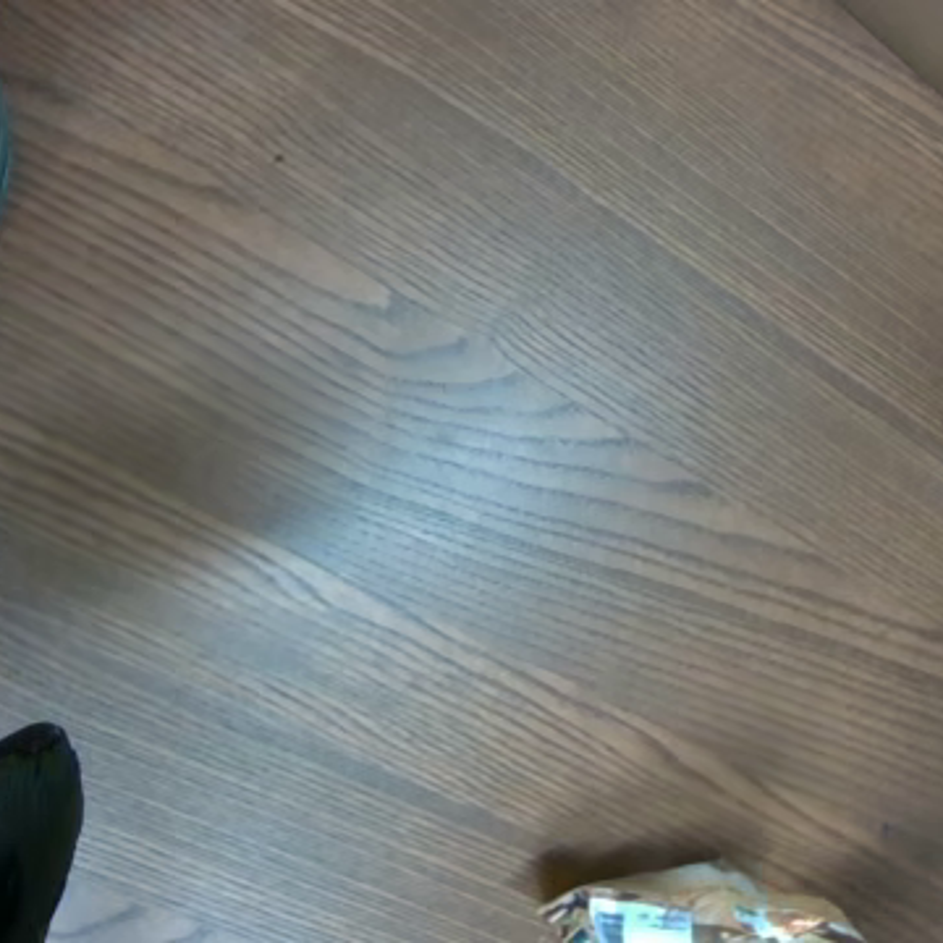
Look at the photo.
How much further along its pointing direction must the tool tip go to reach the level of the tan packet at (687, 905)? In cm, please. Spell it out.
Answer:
twenty-two centimetres
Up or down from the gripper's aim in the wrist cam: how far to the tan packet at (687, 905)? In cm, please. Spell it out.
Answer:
down thirty-one centimetres
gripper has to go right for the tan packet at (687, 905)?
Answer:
yep
